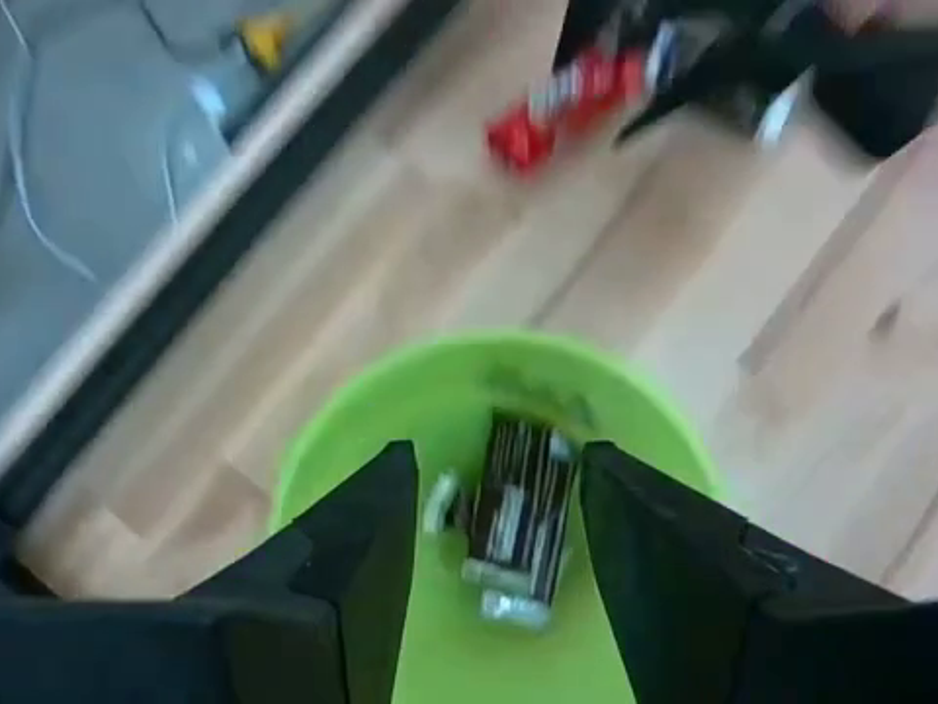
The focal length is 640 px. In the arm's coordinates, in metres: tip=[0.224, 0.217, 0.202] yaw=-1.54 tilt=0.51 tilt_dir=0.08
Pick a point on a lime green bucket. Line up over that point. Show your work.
Lime green bucket: pixel (423, 399)
Where the gripper would land: (478, 462)
Error right in the image: about -0.022 m
Error up in the image: about 0.026 m
Image right, in the arm's axes = (cos(yaw), sin(yaw)) = (cos(-1.54), sin(-1.54)) = (0.031, -1.000)
Image up, in the arm's axes = (-sin(yaw), cos(yaw)) = (1.000, 0.031)
Move = error right * image right + error up * image up = -0.022 * (0.031, -1.000) + 0.026 * (1.000, 0.031) = (0.025, 0.023) m
Goal = tip + move = (0.224, 0.217) + (0.025, 0.023) = (0.249, 0.240) m
Length of the move = sqrt(0.025^2 + 0.023^2) = 0.034 m
Lined up to begin with (within 0.02 m)? 0.034 >= 0.02, so no
